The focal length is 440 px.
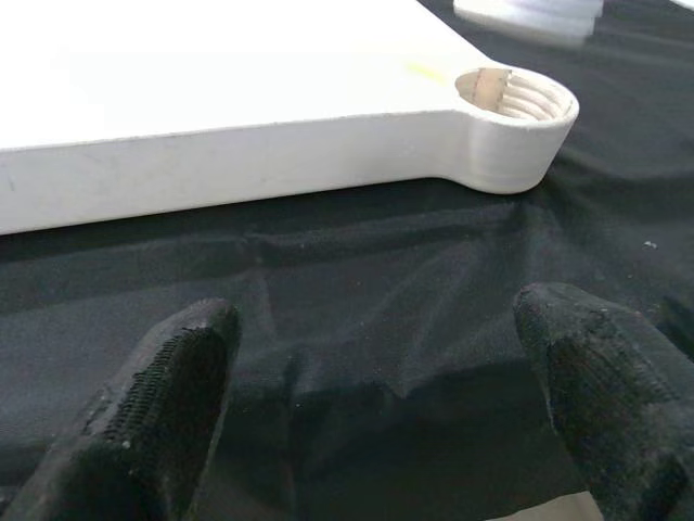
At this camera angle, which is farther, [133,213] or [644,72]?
[644,72]

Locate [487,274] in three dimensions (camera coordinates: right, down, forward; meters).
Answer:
(0.054, 0.006, 0.179)

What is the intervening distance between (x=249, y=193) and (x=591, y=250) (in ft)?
0.500

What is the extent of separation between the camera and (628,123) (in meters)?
0.278

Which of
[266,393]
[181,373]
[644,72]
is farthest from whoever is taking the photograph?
[644,72]

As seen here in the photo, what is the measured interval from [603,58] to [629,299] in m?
0.275

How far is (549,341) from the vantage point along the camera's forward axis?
8.5 centimetres

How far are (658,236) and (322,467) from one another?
0.178 m

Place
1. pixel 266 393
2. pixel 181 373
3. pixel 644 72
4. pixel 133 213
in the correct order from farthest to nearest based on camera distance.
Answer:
1. pixel 644 72
2. pixel 133 213
3. pixel 266 393
4. pixel 181 373

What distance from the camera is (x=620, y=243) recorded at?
0.642ft

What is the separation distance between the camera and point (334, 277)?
0.576 feet

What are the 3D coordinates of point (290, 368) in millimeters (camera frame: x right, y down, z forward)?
(-22, 37, 148)

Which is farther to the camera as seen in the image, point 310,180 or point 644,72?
point 644,72

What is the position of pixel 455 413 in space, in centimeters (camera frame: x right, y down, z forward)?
(3.4, 5.2, 14.8)

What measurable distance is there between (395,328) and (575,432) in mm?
87

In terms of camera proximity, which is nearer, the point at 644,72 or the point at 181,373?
the point at 181,373

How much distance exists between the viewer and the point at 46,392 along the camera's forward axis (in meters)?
0.136

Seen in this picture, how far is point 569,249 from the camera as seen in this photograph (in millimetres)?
191

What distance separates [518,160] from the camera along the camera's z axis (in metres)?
0.198

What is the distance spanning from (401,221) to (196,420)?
142 millimetres

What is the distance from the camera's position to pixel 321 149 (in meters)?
0.190

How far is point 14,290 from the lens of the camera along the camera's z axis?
0.535ft

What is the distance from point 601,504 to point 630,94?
0.325 m
